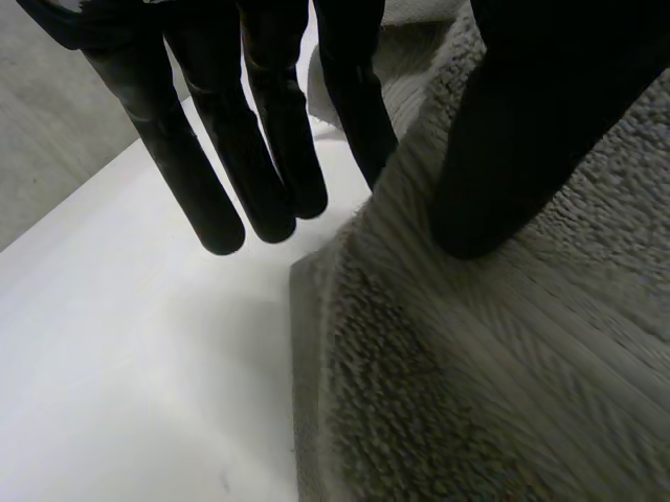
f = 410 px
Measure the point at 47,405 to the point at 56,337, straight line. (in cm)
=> 6.1 cm
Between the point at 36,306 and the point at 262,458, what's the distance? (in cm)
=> 26.8 cm
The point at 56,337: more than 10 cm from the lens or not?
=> Yes
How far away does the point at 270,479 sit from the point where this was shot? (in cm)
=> 12.5 cm
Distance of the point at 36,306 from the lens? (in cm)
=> 30.6 cm
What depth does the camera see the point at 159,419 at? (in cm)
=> 16.3 cm
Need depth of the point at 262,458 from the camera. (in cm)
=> 13.1 cm
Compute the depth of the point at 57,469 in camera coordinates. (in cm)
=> 17.0 cm
